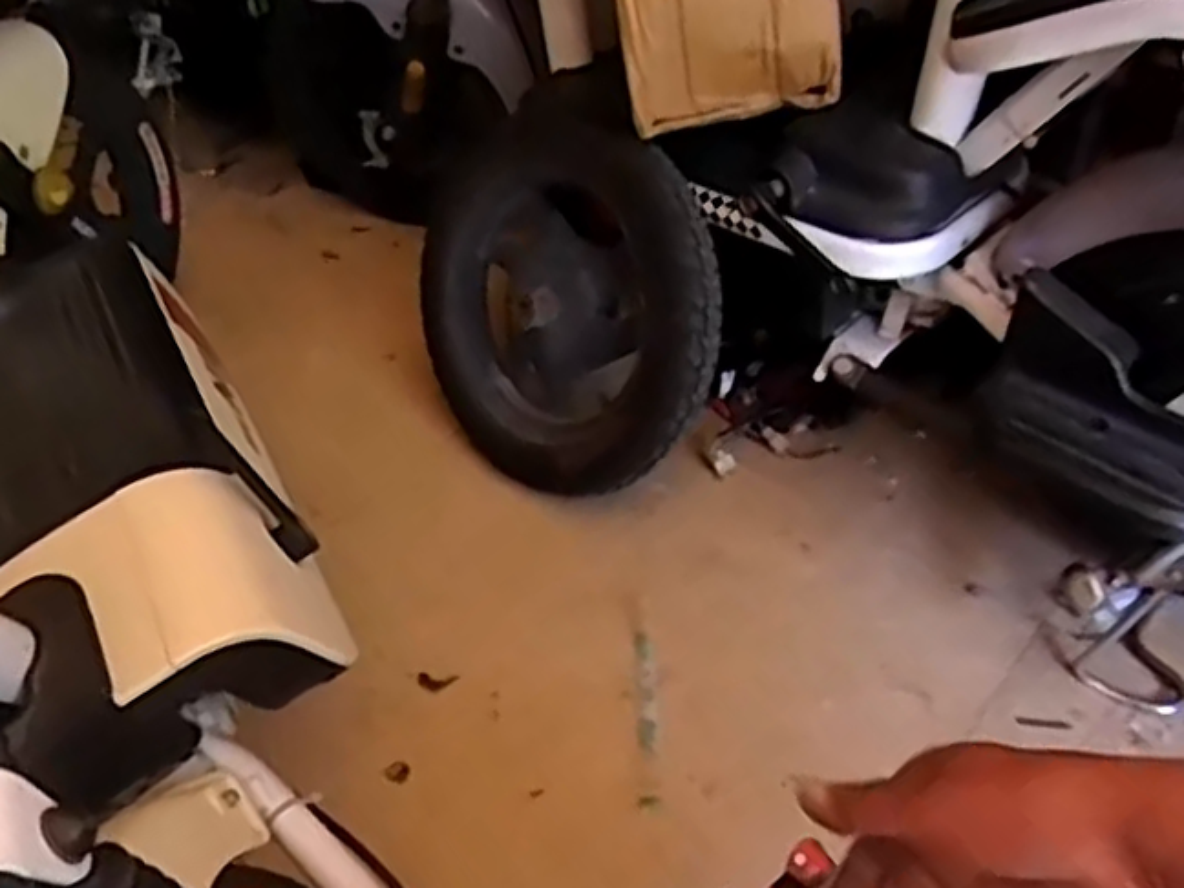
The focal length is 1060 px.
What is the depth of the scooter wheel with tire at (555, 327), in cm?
100.8
